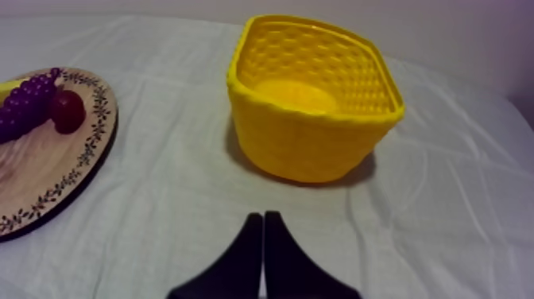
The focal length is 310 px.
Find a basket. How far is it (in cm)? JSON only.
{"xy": [332, 128], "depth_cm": 26.9}
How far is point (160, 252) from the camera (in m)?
0.258
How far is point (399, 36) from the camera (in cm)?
60.5
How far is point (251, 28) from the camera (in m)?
0.369
